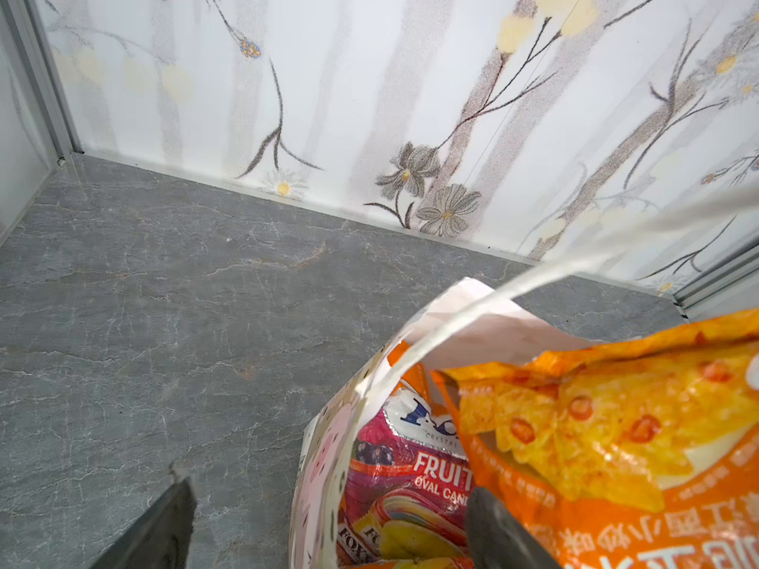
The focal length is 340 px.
From the wrist camera, does the orange-yellow packet at (638, 447) show up left or right of the gripper? right
How far ahead of the fingertips is the orange-yellow packet at (638, 447), measured along the gripper's pointing direction? 1.9 cm
